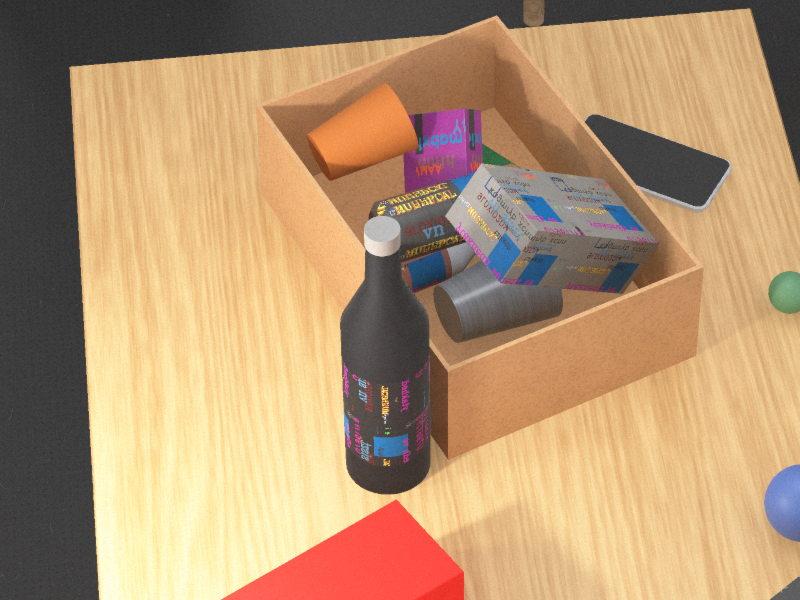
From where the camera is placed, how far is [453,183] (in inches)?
111.19

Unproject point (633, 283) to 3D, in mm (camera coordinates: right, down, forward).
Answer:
(220, -16, 2890)

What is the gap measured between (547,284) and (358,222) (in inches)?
10.77

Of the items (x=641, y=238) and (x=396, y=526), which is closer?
(x=396, y=526)

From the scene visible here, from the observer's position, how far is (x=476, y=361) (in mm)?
2673

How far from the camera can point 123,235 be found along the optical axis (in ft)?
9.664

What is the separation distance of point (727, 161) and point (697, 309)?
0.844ft

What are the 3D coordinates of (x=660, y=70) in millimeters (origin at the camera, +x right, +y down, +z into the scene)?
(262, -231, 3091)

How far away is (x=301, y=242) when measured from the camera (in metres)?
2.918

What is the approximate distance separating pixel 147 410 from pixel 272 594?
0.310 metres

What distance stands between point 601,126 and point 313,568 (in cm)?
66.2

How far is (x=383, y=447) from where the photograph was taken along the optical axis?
2677 mm

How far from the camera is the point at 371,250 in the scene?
8.303 feet

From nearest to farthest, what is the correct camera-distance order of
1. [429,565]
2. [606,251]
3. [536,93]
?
[429,565] → [606,251] → [536,93]

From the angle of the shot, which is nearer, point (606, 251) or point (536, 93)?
point (606, 251)

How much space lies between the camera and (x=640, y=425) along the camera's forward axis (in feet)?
9.106

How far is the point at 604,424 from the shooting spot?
9.111 feet
